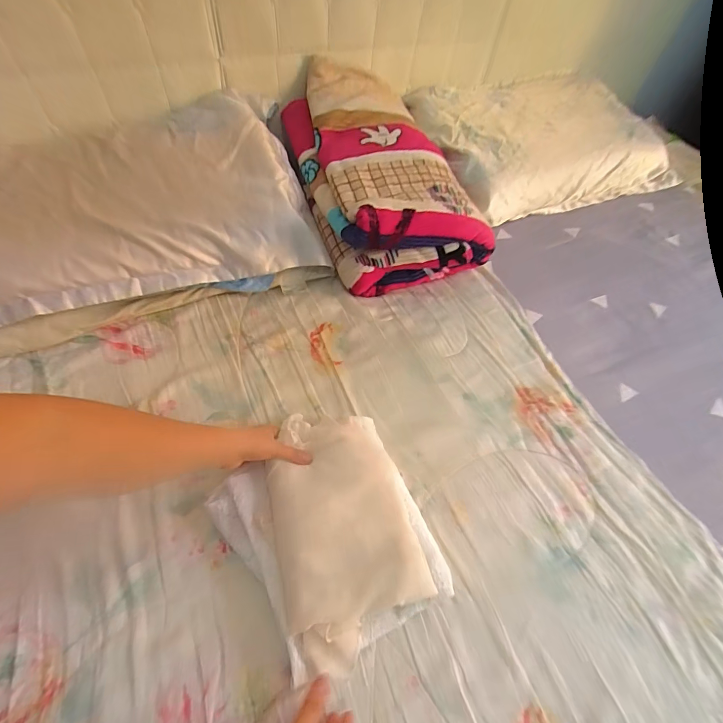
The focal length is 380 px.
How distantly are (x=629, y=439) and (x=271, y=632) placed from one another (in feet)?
2.11

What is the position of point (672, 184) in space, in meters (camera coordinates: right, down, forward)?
(0.873, -0.495, 1.079)

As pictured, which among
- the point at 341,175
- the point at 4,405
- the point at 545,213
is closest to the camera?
the point at 4,405

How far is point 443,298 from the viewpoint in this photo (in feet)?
2.60

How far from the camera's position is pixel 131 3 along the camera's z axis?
0.65 m

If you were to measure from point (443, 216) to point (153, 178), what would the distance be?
1.821ft

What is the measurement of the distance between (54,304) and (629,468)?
0.96 meters

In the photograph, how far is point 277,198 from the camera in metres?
0.72

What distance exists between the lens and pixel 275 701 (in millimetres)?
435

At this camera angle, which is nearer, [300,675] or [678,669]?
[300,675]

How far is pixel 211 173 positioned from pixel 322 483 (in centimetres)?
63.1

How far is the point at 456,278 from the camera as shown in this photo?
2.769 feet

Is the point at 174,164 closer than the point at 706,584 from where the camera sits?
No

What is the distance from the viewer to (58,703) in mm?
424

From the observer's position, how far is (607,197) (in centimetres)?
104.8

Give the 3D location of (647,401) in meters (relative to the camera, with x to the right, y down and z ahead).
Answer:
(0.529, 0.074, 0.712)

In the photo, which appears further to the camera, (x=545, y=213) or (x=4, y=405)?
(x=545, y=213)

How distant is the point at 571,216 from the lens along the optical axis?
3.285 feet

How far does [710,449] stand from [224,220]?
94.9 cm

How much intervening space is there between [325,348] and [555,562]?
48.5cm

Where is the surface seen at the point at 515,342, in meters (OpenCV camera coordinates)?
(0.298, -0.036, 0.743)

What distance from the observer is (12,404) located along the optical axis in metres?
0.28

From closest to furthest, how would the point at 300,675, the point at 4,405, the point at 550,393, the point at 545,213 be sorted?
the point at 4,405 → the point at 300,675 → the point at 550,393 → the point at 545,213
